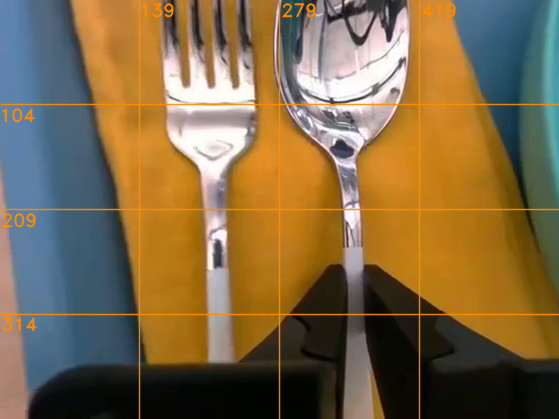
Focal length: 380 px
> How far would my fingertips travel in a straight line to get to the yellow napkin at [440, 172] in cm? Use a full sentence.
The Euclidean distance from the gripper fingertips to the yellow napkin at [440, 172] is 4.4 centimeters.
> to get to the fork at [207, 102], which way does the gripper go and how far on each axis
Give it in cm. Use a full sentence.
The end effector reaches the fork at [207, 102] with its fingertips after moving 4.1 centimeters to the left, 4.7 centimeters up and 1.8 centimeters forward.
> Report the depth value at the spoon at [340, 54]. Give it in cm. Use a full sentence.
The spoon at [340, 54] appears at a camera distance of 11.4 centimeters.
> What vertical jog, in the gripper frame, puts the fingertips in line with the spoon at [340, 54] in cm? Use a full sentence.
Aligning the fingers with the spoon at [340, 54], as seen in the wrist camera, takes a vertical move of 6.1 centimeters up.
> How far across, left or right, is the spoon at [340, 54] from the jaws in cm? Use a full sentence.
The arm's lateral step to align the jaws with the spoon at [340, 54] is 0.2 centimeters to the left.
